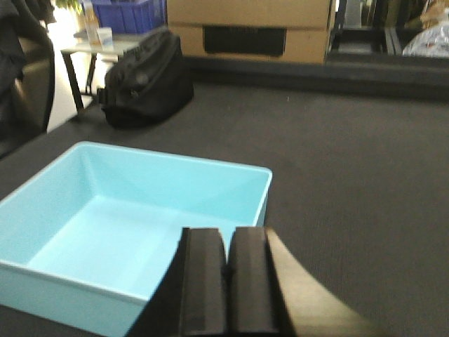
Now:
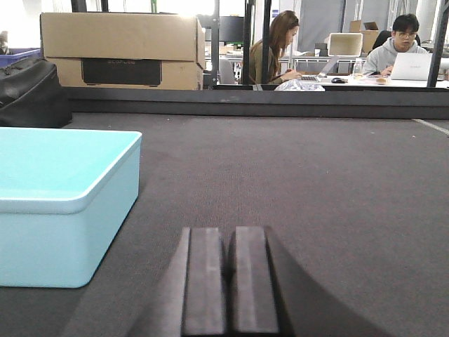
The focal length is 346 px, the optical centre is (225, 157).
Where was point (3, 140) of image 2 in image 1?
[140, 162]
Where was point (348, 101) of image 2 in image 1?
out of view
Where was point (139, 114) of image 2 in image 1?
[258, 87]
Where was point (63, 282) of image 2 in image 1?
out of view
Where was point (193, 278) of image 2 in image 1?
moved
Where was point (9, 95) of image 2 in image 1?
[140, 82]
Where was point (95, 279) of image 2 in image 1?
out of view
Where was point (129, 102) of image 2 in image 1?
[248, 74]
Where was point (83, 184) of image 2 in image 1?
[209, 206]
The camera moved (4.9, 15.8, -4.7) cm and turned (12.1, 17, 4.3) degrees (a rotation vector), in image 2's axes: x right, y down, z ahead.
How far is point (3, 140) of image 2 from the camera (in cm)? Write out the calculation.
In image 1: (140, 162)
Lens distortion: small
Without the rotation = (140, 162) rotated by (-12.1, -17, -4.3) degrees = (17, 254)
Parallax in y = 254 - 140 = 114 px
Pixels from centre = 254 - 157 = 97 px
Depth = (focal length * move down - pixels from centre * move ahead) / parallax = (346 * 15.8 - 97 * (-4.7)) / 114 = (5466.8 - (-455.9)) / 114 = 5922.7 / 114 = 52.0 cm
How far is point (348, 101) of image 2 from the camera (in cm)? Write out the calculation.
In image 1: out of view, so can't triangulate
Depth by eye ~ 106.9 cm
